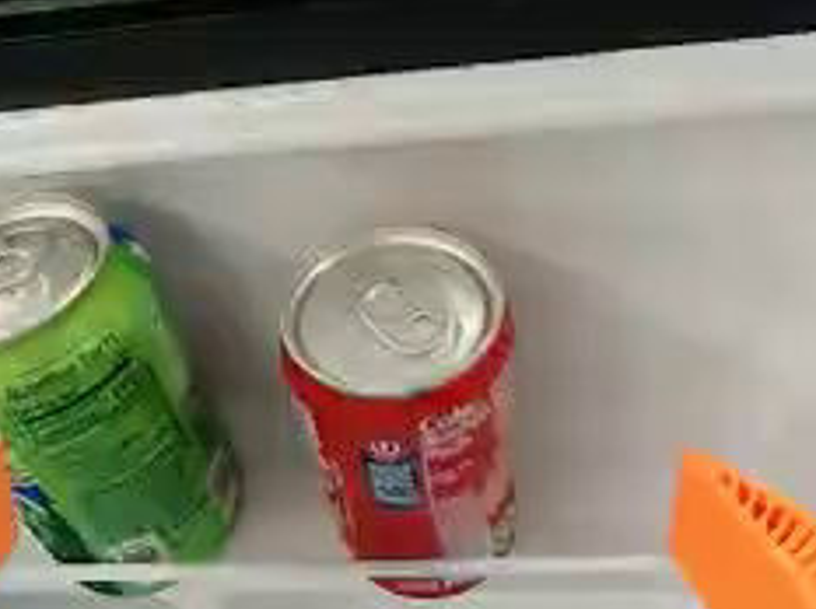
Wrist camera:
Please tell me the depth of the red can at (408, 414) as seen from the camera. Round it.

Approximately 7 inches

Does the red can at (408, 414) measure wider than 3 inches across? Reply YES or NO.

NO

Camera-to-green can at (113, 428) range? Round it.

Approximately 8 inches

What is the longest measurement of the red can at (408, 414)? Round it.

Approximately 4 inches

Estimate the camera's range to the white door shelf. Round it.

Approximately 9 inches

